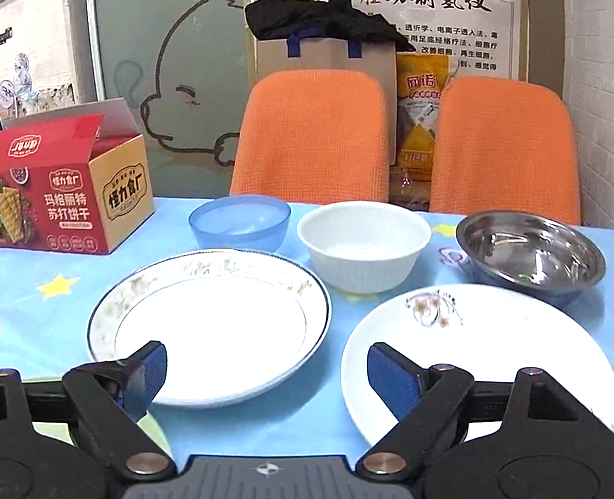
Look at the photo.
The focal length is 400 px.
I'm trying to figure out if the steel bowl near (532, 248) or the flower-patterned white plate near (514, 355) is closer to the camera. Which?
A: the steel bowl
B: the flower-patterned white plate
B
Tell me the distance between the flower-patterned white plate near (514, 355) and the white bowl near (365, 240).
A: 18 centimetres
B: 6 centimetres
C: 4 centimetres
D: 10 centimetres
A
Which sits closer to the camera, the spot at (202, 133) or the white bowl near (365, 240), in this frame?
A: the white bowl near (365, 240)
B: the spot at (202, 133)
A
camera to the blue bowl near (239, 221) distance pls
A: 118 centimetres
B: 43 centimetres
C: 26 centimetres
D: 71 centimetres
B
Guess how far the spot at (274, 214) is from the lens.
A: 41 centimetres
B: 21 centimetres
A
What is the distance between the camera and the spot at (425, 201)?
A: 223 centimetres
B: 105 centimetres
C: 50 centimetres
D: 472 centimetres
B
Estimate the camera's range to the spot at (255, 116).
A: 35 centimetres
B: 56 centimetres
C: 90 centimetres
C
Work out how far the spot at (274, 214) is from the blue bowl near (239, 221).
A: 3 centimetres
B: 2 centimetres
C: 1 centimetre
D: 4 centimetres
D
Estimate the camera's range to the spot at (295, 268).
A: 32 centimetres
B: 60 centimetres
A
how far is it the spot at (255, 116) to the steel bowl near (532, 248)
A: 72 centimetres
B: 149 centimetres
A
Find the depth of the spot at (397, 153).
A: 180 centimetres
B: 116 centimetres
B
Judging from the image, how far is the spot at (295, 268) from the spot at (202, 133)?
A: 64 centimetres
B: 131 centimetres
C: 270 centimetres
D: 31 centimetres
B
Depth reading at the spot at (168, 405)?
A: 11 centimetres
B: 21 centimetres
B
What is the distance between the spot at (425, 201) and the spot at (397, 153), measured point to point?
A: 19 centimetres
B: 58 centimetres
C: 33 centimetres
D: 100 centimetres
A
